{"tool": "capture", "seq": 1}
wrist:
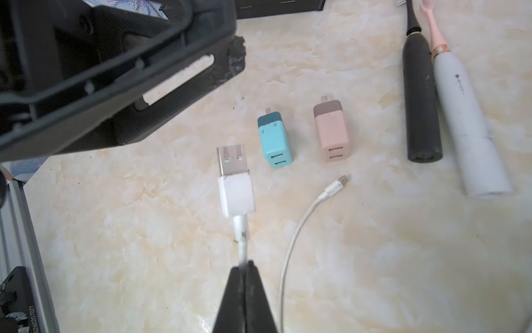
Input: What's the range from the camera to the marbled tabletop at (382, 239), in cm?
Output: 21.3
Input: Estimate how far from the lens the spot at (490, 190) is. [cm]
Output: 19.0
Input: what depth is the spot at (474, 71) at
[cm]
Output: 24.3
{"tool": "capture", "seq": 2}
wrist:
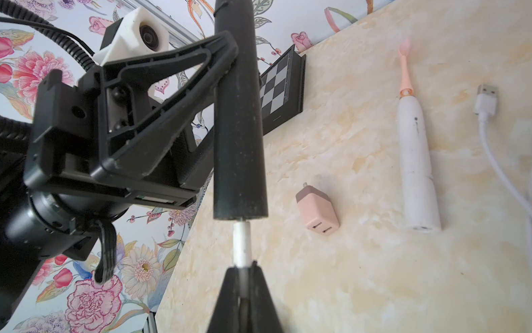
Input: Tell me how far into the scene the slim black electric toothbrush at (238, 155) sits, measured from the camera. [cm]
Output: 9.4
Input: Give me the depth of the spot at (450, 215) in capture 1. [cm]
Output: 20.7
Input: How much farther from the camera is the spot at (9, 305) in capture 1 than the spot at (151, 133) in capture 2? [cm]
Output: 19.6
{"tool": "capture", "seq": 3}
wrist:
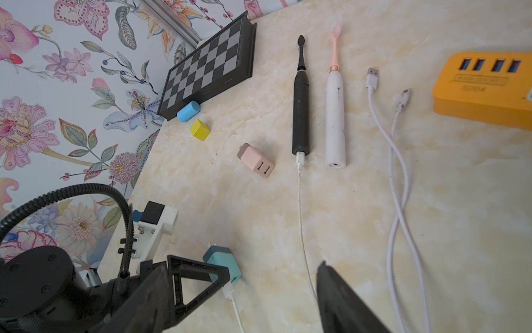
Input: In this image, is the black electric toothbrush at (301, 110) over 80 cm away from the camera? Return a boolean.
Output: false
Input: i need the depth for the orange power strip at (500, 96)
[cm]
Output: 21.0
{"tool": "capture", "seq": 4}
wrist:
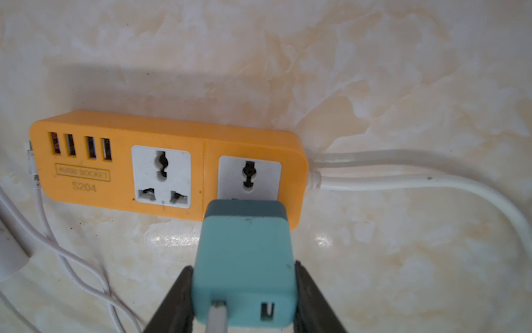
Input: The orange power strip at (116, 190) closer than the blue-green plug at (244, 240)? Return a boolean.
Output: false
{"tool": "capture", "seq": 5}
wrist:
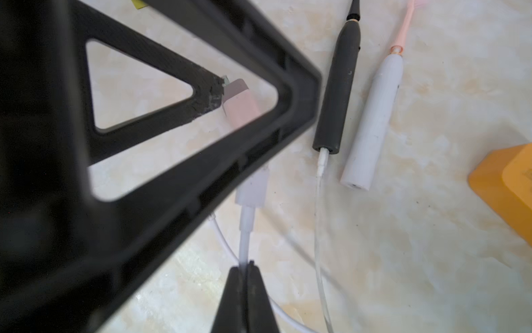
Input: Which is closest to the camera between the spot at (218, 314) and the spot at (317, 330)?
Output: spot at (218, 314)
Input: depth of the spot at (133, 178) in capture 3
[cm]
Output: 67.9
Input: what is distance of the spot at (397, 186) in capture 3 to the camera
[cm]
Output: 25.7
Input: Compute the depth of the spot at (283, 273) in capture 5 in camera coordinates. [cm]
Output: 21.2
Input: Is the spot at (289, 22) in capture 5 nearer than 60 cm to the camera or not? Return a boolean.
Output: true
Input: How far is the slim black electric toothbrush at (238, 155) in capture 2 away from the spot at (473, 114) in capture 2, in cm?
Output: 24.2
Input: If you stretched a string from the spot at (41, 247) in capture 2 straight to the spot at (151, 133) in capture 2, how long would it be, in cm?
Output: 11.7
